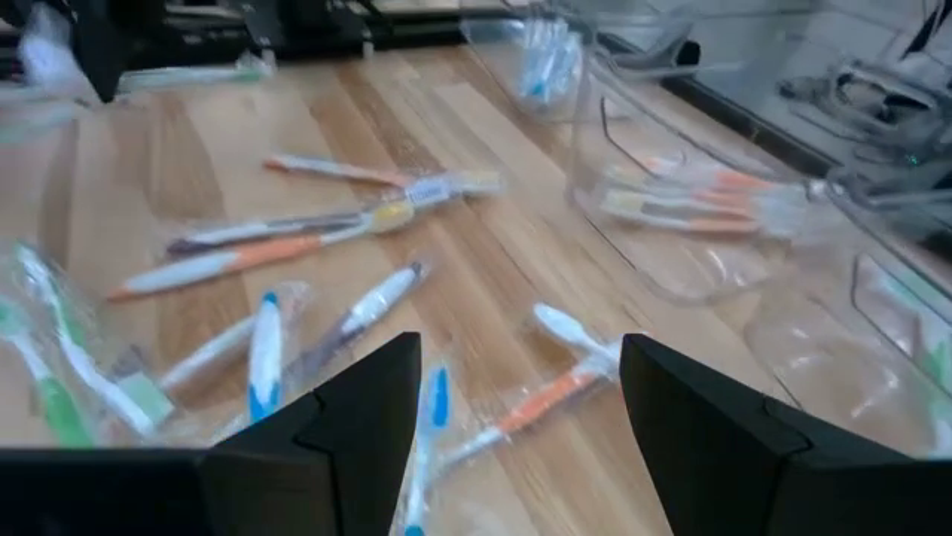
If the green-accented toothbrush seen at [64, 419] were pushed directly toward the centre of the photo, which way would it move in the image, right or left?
Right.

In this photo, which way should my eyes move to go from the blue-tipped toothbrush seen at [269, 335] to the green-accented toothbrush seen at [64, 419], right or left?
Left.

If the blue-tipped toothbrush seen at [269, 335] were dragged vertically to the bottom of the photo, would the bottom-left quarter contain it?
Yes.

